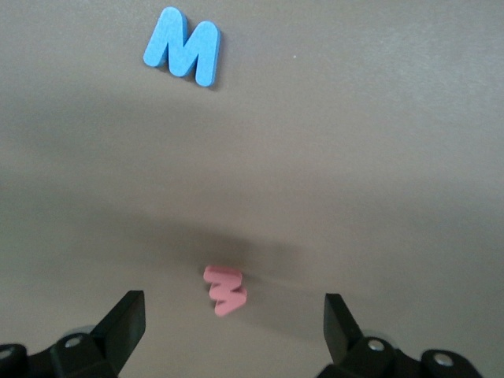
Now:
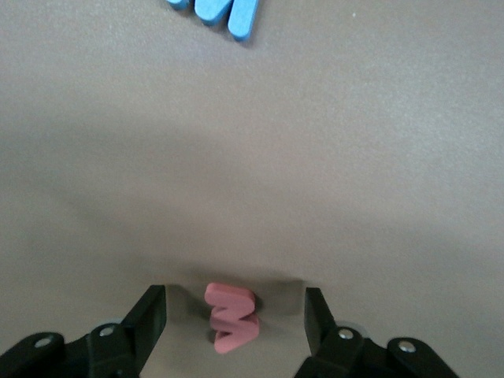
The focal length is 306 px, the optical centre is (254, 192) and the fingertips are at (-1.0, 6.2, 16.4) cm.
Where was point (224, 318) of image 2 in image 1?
[219, 291]
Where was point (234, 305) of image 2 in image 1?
[225, 281]
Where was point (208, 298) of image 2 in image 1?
[205, 277]
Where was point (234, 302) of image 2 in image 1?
[225, 279]
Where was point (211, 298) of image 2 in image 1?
[207, 277]
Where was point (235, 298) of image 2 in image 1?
[225, 276]
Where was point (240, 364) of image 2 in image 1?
[236, 322]
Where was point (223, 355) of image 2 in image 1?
[220, 317]
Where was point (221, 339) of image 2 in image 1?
[217, 306]
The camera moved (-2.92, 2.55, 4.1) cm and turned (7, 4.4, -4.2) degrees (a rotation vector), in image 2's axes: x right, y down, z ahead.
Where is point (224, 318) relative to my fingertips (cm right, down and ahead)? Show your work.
Same point in image 1: (219, 291)
Lens distortion: small
With the camera's turn undone = (219, 291) rotated by (-7, -4.4, 4.2) degrees = (184, 332)
Disparity in x = 184 - 224 = -40 px
Pixels from centre = 184 - 254 = -70 px
Depth = (focal length · move right - pixels from centre · move ahead) / disparity = (306 · (-2.92) - (-70) · 4.1) / (-40) = (-893.52 - (-287)) / (-40) = -606.52 / (-40) = 15.2 cm
Right of the camera = (x - centre x) · depth / focal length = (224 - 254) · 15.2 / 306 = -1.5 cm
Down from the camera = (y - centre y) · depth / focal length = (318 - 192) · 15.2 / 306 = 6.3 cm
Offset = (right, down, depth) - fingertips = (-1.5, 6.3, 15.2) - (-1.0, 6.2, 16.4) = (-0.5, 0.1, -1.2) cm
Would the fingertips close on that exact spot? yes
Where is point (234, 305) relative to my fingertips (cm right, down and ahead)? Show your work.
Same point in image 1: (225, 281)
Lens distortion: small
With the camera's turn undone = (225, 281) rotated by (-7, -4.4, 4.2) degrees = (191, 321)
Disparity in x = 191 - 234 = -43 px
Pixels from centre = 191 - 254 = -63 px
Depth = (focal length · move right - pixels from centre · move ahead) / disparity = (306 · (-2.92) - (-63) · 4.1) / (-43) = (-893.52 - (-258.3)) / (-43) = -635.22 / (-43) = 14.8 cm
Right of the camera = (x - centre x) · depth / focal length = (234 - 254) · 14.8 / 306 = -1.0 cm
Down from the camera = (y - centre y) · depth / focal length = (305 - 192) · 14.8 / 306 = 5.5 cm
Offset = (right, down, depth) - fingertips = (-1.0, 5.5, 14.8) - (-1.0, 6.2, 16.4) = (0.0, -0.7, -1.6) cm
Would the fingertips close on that exact spot? yes
